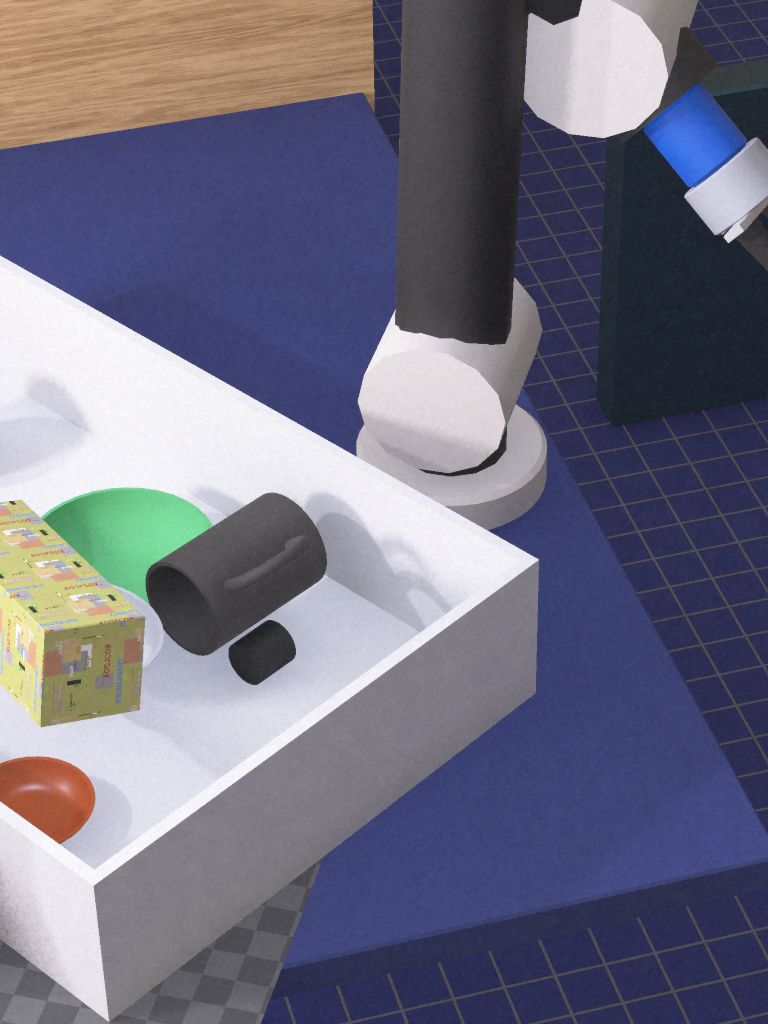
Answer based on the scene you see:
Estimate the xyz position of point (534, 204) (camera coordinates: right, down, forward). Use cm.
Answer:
(19.7, -40.3, 369.6)

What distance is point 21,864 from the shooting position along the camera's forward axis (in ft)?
5.587

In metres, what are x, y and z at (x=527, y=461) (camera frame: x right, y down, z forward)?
(0.107, -0.038, 2.094)

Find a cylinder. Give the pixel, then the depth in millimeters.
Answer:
(262,652), 1937 millimeters

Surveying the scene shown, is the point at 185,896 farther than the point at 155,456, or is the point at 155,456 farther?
the point at 155,456

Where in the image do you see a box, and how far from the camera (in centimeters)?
(63, 627), 173.4 centimeters

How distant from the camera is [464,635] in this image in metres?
1.843

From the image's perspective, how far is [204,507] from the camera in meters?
2.108

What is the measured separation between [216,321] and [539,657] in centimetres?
48.2

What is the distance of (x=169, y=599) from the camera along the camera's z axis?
6.427 feet

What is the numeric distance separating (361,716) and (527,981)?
3.043 ft

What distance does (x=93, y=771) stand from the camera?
6.201 ft

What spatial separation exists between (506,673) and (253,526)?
0.202m

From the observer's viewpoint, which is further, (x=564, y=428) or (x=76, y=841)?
(x=564, y=428)

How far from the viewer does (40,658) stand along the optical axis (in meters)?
1.737

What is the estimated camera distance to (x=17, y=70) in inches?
97.32

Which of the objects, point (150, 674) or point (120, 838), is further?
point (150, 674)

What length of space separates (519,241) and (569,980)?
1.256 metres

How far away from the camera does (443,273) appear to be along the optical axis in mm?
1968
